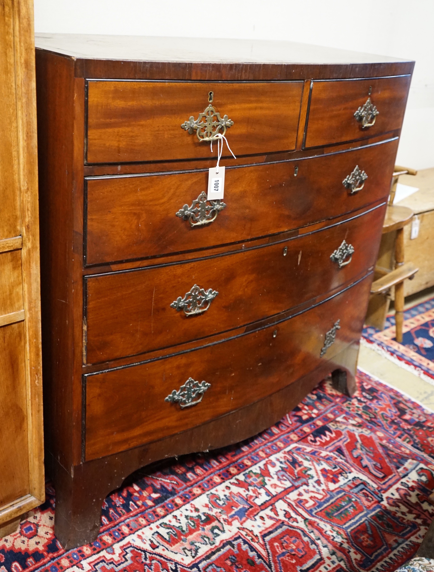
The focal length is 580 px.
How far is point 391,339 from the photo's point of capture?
275 cm

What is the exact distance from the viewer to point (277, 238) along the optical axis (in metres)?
1.57

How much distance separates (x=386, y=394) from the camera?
2.36 m

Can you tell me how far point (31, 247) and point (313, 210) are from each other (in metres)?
0.78

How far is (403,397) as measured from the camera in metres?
2.35

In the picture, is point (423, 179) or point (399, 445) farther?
point (423, 179)

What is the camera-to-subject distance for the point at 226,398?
1.68 metres

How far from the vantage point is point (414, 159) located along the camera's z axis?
329 centimetres

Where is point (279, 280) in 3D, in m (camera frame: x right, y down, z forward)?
(0.18, -0.02, 1.64)

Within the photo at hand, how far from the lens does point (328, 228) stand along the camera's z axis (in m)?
1.72

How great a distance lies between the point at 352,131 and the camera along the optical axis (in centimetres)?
162

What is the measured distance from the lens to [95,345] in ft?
4.38

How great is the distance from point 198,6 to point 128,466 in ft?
4.92

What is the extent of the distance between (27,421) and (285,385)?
81cm

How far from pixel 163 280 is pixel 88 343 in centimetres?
22

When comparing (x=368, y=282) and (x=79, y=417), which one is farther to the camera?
(x=368, y=282)

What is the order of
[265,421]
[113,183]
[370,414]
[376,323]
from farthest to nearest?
[376,323] → [370,414] → [265,421] → [113,183]

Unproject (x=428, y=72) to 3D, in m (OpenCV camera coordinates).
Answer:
(1.12, -1.13, 3.09)

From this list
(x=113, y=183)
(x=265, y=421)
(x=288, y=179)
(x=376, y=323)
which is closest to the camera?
(x=113, y=183)

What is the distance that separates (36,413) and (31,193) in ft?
1.78

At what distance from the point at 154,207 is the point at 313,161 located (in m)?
0.50

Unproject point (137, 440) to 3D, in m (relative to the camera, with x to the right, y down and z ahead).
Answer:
(-0.21, 0.41, 1.53)

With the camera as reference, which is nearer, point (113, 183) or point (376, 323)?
point (113, 183)
